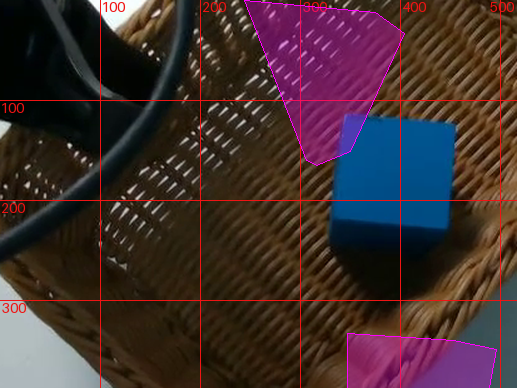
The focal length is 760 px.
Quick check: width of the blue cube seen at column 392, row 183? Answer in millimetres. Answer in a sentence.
For the blue cube seen at column 392, row 183, the width is 51 mm.

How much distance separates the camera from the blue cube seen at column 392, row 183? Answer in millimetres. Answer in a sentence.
The blue cube seen at column 392, row 183 is at a depth of 332 mm.

